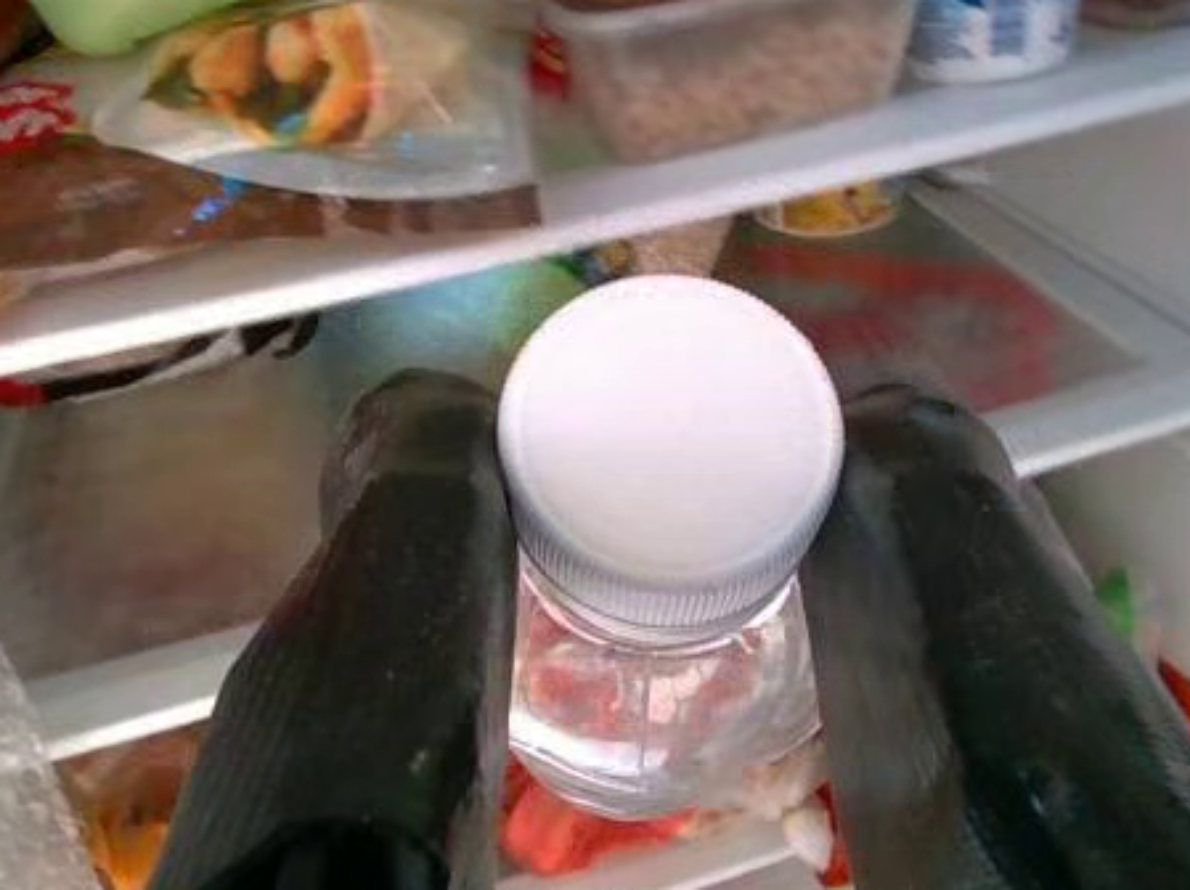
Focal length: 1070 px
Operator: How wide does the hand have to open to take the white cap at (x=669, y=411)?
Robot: About 27 millimetres.
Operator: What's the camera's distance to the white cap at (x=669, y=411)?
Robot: The camera is 88 millimetres from the white cap at (x=669, y=411).
